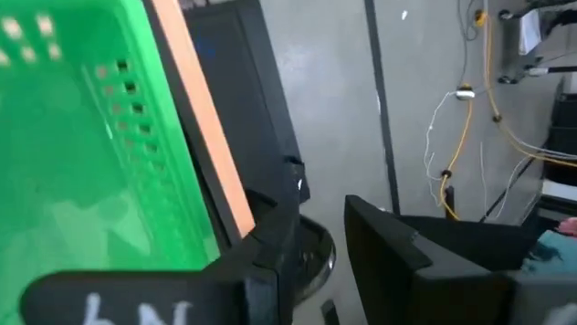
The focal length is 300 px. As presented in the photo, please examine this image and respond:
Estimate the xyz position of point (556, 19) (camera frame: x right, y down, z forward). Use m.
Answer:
(2.080, -1.109, 2.287)

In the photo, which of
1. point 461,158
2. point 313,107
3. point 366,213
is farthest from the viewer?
point 461,158

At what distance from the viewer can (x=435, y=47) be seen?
4.903ft

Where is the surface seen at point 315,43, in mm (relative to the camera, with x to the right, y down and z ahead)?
(92, -404, 1005)

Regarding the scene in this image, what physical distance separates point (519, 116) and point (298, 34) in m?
2.39

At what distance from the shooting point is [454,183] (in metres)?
1.90

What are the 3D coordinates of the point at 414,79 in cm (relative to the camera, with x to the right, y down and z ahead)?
(61.5, -40.2, 143.7)

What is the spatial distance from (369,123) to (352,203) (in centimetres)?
122.8

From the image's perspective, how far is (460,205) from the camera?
2.04m

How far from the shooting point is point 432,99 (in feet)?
5.13

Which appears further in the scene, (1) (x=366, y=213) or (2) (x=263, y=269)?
(1) (x=366, y=213)

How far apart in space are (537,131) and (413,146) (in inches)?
83.56

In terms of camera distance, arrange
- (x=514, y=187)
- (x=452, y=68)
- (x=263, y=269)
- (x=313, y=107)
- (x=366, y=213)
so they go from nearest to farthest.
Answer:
(x=263, y=269) → (x=366, y=213) → (x=313, y=107) → (x=452, y=68) → (x=514, y=187)

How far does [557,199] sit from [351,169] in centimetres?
295.7

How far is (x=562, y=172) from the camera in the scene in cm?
288.5

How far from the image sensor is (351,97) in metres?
1.17

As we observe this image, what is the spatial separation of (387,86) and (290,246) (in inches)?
53.08

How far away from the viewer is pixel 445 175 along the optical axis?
1.81m

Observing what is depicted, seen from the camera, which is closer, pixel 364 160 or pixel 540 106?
pixel 364 160

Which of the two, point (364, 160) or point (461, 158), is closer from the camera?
point (364, 160)

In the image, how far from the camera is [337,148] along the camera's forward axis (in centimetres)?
116.2

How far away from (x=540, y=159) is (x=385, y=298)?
3.81 m

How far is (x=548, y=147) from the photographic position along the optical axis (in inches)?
115.19
